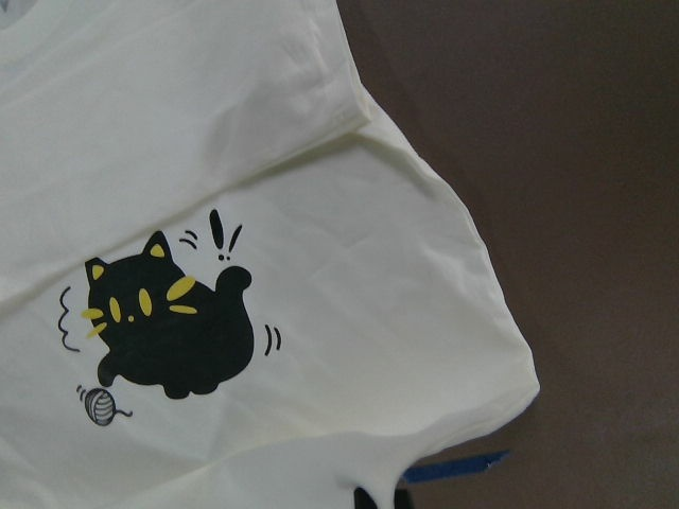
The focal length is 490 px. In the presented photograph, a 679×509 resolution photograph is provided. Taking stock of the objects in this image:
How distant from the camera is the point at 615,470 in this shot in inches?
10.95

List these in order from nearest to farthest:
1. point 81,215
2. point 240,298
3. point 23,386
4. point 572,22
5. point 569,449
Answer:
point 572,22
point 569,449
point 240,298
point 81,215
point 23,386

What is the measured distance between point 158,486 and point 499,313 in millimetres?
276

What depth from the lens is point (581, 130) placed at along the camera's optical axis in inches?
10.53

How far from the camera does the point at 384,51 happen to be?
296 millimetres

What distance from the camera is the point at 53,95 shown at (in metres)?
0.371

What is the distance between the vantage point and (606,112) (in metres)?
0.263

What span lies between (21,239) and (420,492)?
0.353 m

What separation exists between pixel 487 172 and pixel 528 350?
0.349 ft

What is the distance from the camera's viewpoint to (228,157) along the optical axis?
1.061 feet

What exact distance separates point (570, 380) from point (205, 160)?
0.264 metres

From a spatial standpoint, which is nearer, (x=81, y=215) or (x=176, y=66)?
(x=176, y=66)

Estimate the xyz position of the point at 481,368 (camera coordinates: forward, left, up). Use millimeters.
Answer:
(291, -83, -69)

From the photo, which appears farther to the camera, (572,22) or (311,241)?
(311,241)

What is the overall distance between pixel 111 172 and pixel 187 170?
2.62 inches

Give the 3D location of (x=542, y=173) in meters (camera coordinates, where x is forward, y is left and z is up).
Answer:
(0.275, -0.113, 0.045)

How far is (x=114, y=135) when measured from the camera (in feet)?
1.165

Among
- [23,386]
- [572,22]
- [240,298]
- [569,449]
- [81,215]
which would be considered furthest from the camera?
[23,386]

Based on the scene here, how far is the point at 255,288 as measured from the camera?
333mm

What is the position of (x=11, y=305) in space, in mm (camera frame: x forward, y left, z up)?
(395, 266, -43)

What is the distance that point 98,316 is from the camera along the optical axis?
1.238 ft

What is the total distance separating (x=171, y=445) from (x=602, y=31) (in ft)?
1.249

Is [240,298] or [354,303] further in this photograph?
[240,298]
